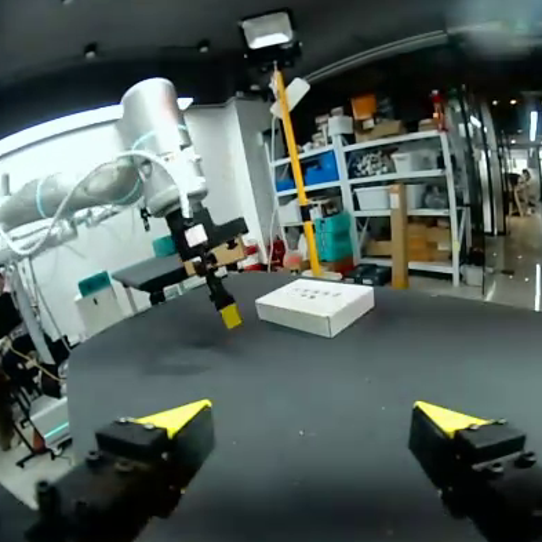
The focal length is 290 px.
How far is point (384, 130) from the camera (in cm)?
232.5
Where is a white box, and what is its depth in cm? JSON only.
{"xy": [310, 306], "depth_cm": 52.5}
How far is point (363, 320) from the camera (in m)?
0.540
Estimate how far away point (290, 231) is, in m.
3.942
